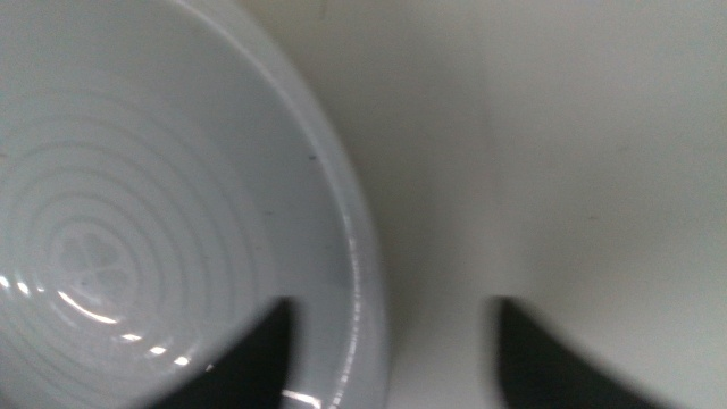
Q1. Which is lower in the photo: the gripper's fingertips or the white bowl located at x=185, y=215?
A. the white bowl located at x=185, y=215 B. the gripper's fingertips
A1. B

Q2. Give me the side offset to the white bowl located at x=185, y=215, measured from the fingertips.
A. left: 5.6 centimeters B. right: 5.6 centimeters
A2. A

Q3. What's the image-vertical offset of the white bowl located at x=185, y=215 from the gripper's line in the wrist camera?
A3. Up: 1.8 centimeters

